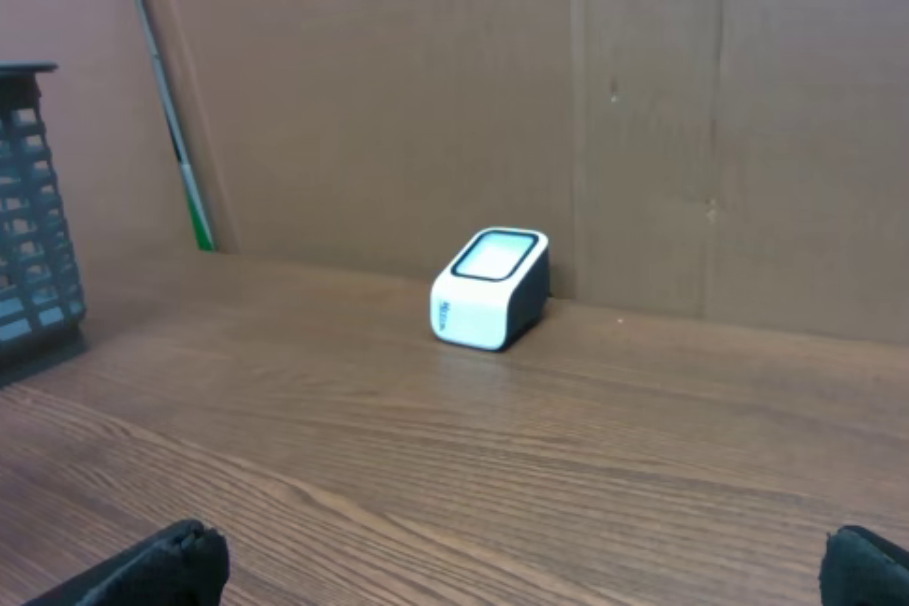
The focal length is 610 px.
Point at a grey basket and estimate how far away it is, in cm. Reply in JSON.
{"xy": [10, 274], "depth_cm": 55.3}
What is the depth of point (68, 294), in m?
0.605
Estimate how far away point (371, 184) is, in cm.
80.7
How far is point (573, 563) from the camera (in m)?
0.340
